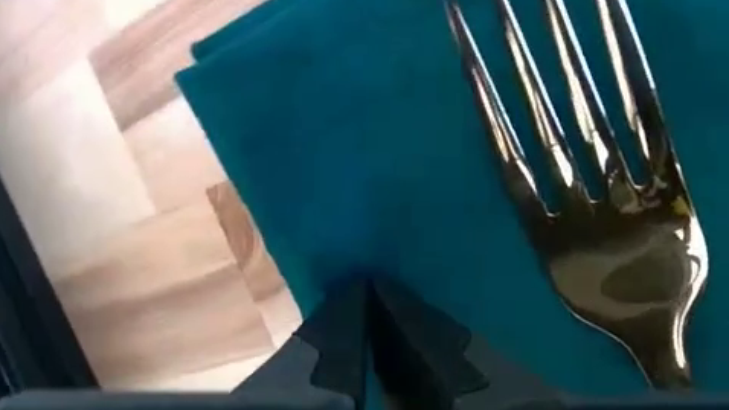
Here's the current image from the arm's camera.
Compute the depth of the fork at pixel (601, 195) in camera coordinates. The fork at pixel (601, 195) sits about 9.6 cm away.
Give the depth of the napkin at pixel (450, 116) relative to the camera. Estimated at 10.0 cm.
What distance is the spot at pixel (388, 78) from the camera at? That's 10.1 cm.
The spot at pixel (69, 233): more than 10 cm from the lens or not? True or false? true
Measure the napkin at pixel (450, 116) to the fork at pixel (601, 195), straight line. Roughly 3.2 cm.
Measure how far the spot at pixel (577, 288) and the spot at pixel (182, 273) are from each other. About 9.9 cm.
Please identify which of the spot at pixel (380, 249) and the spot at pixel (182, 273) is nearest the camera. the spot at pixel (380, 249)
